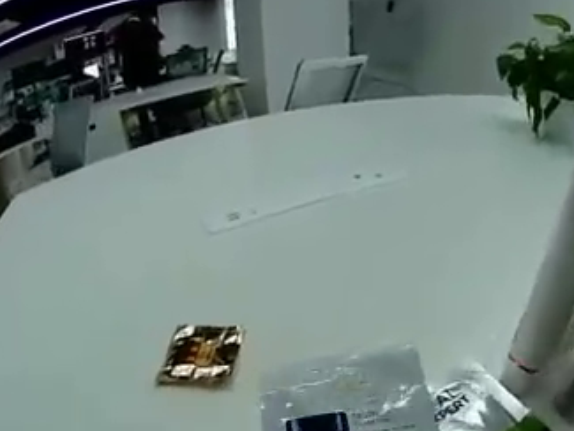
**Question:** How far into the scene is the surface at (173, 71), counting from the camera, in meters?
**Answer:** 3.437 m.

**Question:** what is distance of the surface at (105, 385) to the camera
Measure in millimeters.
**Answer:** 262 mm.

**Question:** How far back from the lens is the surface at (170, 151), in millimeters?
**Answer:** 865 mm.

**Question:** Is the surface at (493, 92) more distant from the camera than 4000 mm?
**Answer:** No.

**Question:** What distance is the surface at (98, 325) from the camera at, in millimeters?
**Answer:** 331 mm.

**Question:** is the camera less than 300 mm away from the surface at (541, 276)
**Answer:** Yes.

